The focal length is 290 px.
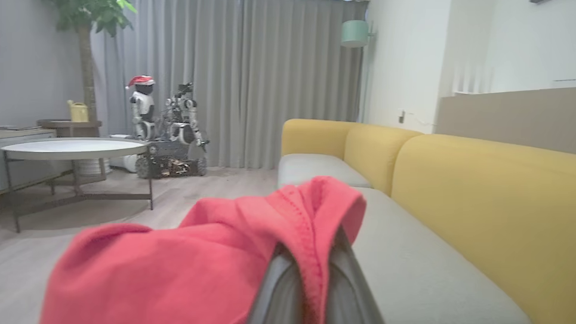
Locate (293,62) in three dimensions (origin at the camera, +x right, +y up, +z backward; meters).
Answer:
(0.072, 1.176, -3.555)

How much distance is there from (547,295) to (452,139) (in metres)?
0.72

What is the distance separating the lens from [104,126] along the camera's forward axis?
3.55 metres

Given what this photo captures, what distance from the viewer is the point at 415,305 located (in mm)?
574

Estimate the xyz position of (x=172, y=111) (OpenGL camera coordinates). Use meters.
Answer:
(-1.219, 0.533, -3.237)

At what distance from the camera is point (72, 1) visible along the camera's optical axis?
2.58 meters

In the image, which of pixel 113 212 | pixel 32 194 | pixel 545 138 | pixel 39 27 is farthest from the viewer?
pixel 39 27

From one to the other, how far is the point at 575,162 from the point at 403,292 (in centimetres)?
52.6

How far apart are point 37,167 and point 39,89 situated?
0.85 m

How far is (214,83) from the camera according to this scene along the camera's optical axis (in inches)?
140.74

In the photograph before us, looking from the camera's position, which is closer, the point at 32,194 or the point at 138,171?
the point at 32,194

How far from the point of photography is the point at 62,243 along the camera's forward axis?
1523mm

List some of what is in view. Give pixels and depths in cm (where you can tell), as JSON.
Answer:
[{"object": "round coffee table", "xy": [71, 148], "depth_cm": 171.0}, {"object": "yellow backrest", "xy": [525, 225], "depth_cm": 66.2}, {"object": "garment", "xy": [168, 290]}]

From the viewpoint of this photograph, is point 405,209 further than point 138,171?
No

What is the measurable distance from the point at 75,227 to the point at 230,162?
2079mm

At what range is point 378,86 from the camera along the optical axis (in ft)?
9.45

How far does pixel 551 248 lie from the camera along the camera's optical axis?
583 millimetres

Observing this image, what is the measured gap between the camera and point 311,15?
11.470 ft
